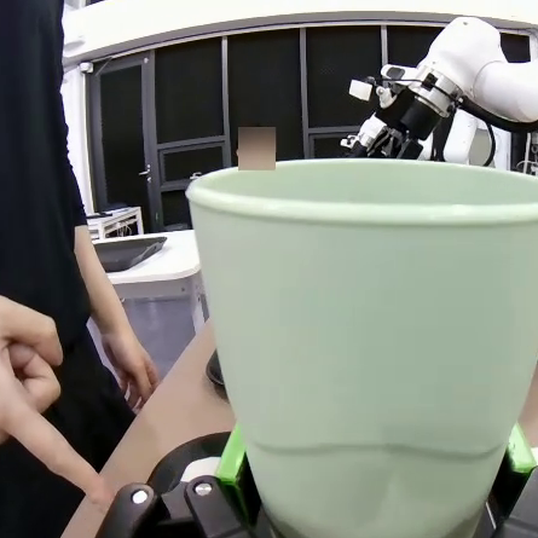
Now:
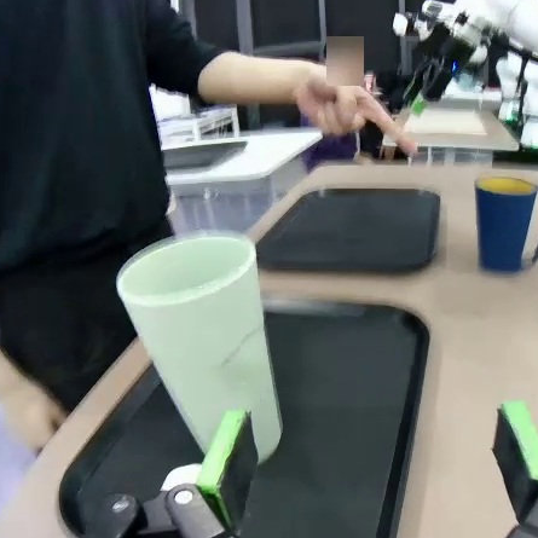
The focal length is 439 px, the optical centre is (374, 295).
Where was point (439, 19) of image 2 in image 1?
[403, 84]
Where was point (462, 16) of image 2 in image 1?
[429, 79]
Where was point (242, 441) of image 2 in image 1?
on the gripper
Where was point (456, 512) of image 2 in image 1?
out of view
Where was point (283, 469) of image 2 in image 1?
out of view
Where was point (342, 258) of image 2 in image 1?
hidden
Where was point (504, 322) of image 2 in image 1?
out of view
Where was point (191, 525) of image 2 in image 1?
on the gripper
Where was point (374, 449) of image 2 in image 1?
out of view
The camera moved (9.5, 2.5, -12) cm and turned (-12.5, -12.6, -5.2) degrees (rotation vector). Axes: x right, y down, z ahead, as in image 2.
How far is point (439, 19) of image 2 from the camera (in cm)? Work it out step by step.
Same point in image 1: (403, 84)
Lens distortion: too large to triangulate
Depth ≈ 63.4 cm
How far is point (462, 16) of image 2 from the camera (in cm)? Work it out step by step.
Same point in image 1: (429, 79)
Lens distortion: too large to triangulate
Depth ≈ 61.6 cm
